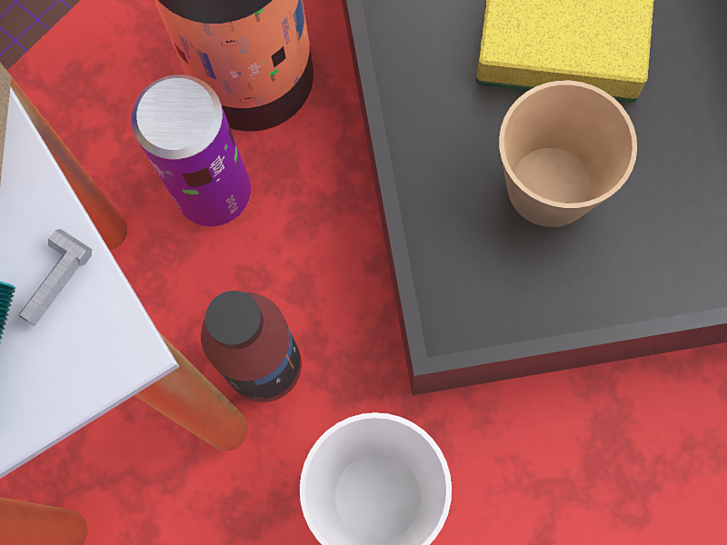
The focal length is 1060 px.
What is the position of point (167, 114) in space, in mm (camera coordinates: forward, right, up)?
(610, -113, 91)

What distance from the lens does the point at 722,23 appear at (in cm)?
75.8

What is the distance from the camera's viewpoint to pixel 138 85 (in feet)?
2.50

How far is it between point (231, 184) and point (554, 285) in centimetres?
22.5

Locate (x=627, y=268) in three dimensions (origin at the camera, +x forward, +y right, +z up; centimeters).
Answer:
(71.1, 17.7, 0.3)

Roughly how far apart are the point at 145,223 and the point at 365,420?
0.23 meters

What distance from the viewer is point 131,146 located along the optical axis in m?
0.75

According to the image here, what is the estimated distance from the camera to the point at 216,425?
1.959ft

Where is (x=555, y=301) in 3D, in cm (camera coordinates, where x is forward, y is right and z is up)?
(70.7, 12.8, -1.9)

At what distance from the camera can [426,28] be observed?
764 mm

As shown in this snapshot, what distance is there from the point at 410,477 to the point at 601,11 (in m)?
0.34

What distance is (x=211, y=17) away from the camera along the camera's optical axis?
0.59 m

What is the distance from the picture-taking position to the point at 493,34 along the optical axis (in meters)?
0.72

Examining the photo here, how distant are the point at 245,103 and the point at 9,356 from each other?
32.4 cm

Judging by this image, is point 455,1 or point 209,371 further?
point 455,1

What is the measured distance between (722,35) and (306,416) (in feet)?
1.31

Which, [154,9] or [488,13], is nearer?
[488,13]

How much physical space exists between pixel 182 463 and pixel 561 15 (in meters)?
0.39

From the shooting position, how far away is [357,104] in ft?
2.47

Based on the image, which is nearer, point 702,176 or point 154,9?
point 702,176

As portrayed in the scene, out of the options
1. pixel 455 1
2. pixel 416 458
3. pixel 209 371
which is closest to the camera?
pixel 416 458

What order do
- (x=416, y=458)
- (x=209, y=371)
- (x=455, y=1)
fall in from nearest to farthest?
1. (x=416, y=458)
2. (x=209, y=371)
3. (x=455, y=1)

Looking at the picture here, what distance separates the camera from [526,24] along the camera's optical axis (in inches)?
28.46
